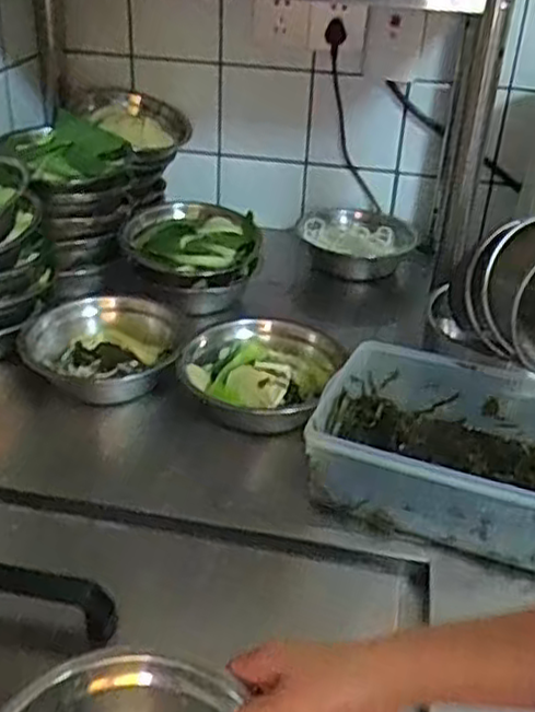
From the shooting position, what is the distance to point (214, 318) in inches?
40.94

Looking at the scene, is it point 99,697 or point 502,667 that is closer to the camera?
point 502,667

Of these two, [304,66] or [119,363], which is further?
[304,66]

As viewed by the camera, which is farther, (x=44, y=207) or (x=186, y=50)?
(x=186, y=50)

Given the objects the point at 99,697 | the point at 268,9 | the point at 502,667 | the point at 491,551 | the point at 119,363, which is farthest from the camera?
the point at 268,9

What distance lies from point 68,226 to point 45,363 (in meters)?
0.203

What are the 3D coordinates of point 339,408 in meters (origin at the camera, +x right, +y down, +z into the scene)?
(0.074, 0.053, 0.797)

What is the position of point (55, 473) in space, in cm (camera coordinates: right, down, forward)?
(-21.7, 12.0, 79.7)

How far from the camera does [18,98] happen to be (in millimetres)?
1176

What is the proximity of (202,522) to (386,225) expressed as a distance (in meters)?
0.658

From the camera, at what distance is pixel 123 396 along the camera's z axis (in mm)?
853

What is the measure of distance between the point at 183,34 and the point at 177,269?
0.383 meters

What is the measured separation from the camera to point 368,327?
3.844 feet

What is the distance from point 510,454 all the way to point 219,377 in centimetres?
32.6

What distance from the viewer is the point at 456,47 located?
0.998 metres

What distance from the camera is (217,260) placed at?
3.322 feet

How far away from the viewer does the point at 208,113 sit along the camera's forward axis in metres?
1.265

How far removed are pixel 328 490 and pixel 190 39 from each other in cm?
73.7

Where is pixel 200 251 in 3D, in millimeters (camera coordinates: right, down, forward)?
(-89, -139, 1021)

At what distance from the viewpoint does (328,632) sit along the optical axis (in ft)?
2.285

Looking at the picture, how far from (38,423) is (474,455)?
0.459m

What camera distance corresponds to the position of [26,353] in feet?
2.905

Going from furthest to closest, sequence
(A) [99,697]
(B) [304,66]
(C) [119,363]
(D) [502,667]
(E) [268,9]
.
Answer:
1. (B) [304,66]
2. (E) [268,9]
3. (C) [119,363]
4. (A) [99,697]
5. (D) [502,667]
